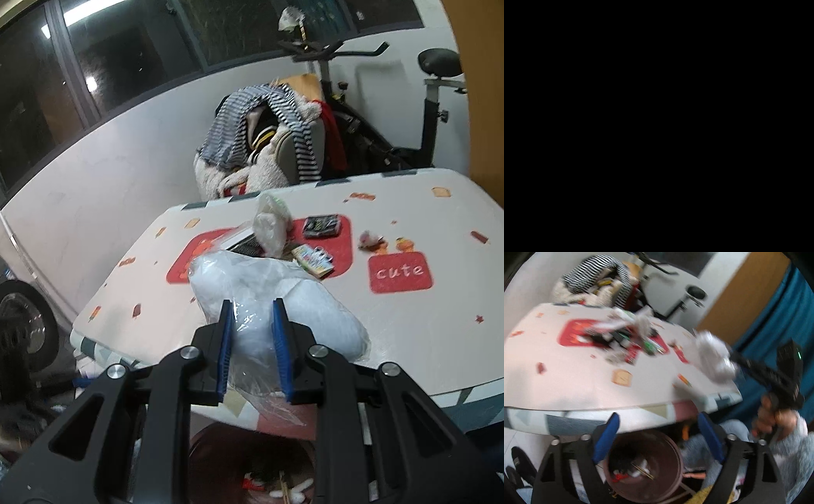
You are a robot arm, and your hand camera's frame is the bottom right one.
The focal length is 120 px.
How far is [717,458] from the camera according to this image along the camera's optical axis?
6.5 centimetres

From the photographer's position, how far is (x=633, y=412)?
0.22m

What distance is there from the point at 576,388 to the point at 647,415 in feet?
0.50

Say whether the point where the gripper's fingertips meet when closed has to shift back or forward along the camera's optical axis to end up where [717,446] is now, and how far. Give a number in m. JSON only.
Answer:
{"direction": "back", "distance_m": 0.060}

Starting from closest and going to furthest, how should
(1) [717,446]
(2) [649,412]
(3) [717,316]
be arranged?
1. (1) [717,446]
2. (2) [649,412]
3. (3) [717,316]

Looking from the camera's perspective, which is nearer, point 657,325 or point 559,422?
point 559,422

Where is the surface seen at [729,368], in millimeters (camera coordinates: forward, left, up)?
(177, -123, 22)

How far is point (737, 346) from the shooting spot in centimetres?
67.7

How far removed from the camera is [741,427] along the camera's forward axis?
339 mm

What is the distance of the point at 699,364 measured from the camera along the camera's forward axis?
8.39 inches

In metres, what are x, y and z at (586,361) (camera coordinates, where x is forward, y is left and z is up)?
(0.241, 0.168, 0.046)

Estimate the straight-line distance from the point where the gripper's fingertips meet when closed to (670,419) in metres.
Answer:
0.14

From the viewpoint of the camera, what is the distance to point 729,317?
0.61 metres

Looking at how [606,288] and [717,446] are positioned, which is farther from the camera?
[606,288]

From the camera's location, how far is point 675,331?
617 millimetres

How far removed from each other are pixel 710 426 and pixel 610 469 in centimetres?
53.6

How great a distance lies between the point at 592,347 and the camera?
10.85 inches

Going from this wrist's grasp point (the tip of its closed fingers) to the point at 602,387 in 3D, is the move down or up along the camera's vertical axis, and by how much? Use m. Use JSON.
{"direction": "up", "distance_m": 0.021}

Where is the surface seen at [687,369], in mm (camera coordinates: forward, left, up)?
(405, -103, 41)

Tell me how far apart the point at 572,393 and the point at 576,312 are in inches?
15.31

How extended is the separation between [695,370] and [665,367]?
13.7cm

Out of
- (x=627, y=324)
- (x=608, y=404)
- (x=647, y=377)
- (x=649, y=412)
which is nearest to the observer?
(x=608, y=404)

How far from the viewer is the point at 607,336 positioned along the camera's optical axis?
268 millimetres

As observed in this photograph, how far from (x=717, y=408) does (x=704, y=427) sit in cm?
31.1

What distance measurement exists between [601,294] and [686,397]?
0.73 m

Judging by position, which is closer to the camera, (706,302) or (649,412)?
(649,412)

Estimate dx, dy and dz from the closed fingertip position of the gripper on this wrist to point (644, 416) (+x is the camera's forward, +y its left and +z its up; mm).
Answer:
(100, 27, -36)
